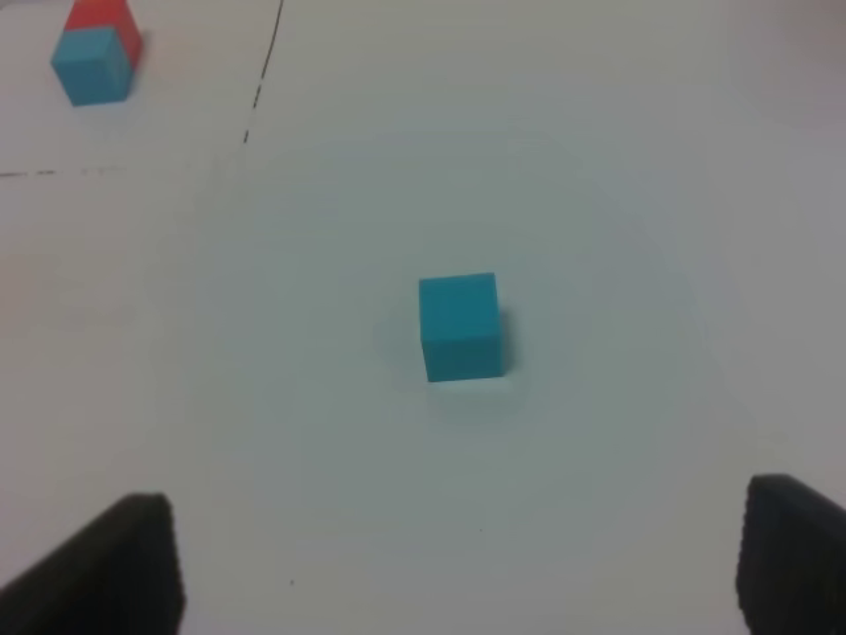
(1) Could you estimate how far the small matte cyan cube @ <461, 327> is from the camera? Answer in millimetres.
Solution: That's 408 millimetres.
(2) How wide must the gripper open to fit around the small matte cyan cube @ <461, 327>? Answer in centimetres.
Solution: Around 4.2 centimetres across.
